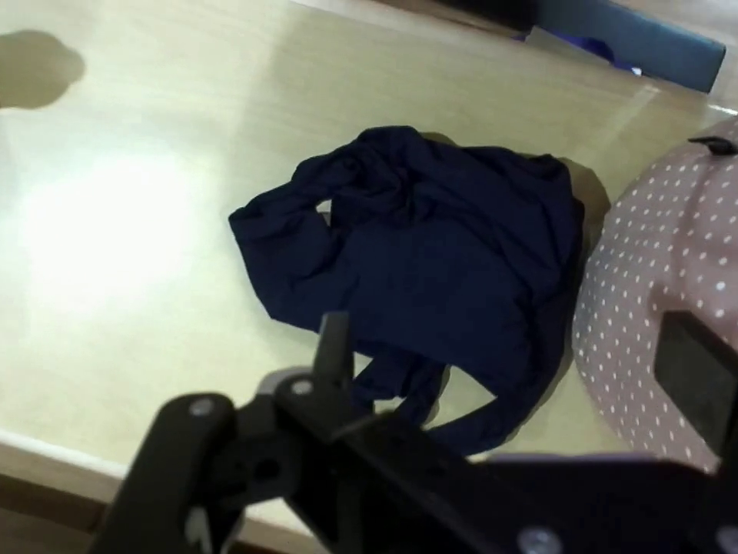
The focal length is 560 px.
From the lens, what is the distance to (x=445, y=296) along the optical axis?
45.4 cm

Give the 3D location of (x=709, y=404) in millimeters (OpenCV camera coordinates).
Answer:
(81, 30, 130)

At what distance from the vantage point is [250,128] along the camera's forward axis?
52.4 centimetres

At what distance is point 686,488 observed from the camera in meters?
0.09

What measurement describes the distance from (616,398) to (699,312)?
125 mm

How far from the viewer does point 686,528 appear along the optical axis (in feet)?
0.26

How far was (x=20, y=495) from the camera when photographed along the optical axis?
1026mm

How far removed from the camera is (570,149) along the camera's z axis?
0.49m

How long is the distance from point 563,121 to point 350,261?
0.23 meters

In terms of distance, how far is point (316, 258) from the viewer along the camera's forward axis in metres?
0.50

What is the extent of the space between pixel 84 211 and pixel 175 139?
0.11 m

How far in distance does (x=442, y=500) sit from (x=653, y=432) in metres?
0.32

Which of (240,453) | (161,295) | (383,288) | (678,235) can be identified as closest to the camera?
(240,453)

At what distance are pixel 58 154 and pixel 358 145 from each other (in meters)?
0.29

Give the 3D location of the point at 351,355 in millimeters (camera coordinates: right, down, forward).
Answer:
(-4, 20, 144)

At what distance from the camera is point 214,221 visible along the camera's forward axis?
0.53 meters

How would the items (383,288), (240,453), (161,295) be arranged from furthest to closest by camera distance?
(161,295) > (383,288) > (240,453)

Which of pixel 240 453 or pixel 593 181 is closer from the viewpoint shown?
pixel 240 453

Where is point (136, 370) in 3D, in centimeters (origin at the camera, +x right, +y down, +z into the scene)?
(-22.1, 8.9, 55.3)

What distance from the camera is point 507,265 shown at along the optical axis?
441mm

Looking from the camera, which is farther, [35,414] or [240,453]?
[35,414]

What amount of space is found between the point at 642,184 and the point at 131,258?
0.46m

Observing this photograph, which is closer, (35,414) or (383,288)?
(383,288)
